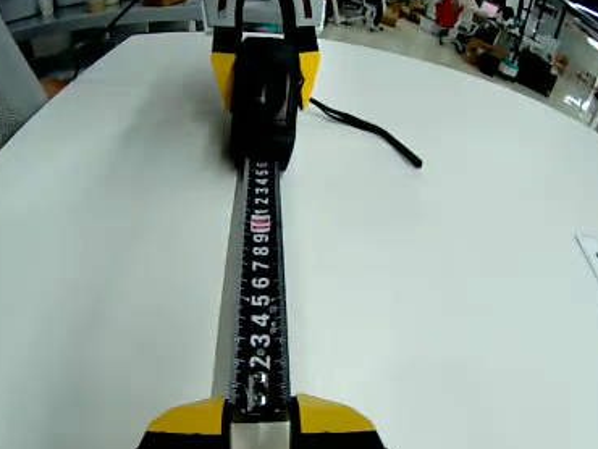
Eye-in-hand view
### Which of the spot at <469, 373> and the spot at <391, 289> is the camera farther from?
spot at <391, 289>

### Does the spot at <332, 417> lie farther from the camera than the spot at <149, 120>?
no

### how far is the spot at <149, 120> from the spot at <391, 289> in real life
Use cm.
25.5

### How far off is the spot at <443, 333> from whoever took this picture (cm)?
17.7

